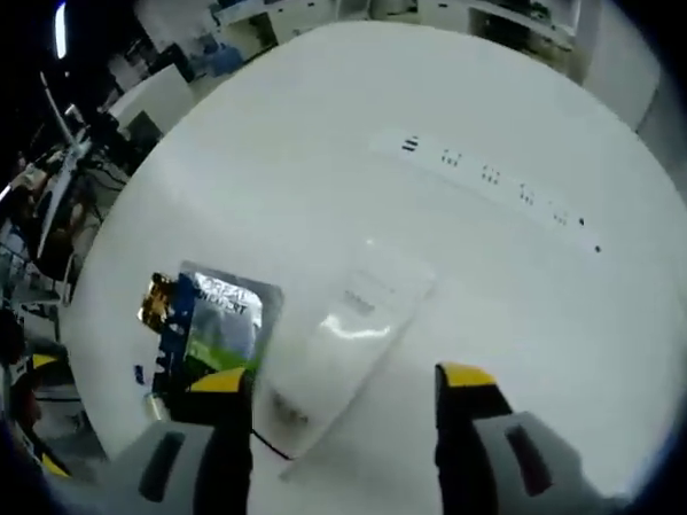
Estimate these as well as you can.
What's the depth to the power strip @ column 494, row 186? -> Around 18.1 centimeters
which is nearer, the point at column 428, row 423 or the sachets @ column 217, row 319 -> The point at column 428, row 423
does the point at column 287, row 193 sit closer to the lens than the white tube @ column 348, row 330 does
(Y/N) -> N
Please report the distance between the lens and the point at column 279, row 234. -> Around 19.8 centimeters
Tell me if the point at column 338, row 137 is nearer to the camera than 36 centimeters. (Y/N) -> Y
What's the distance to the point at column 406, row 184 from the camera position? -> Around 19.5 centimeters
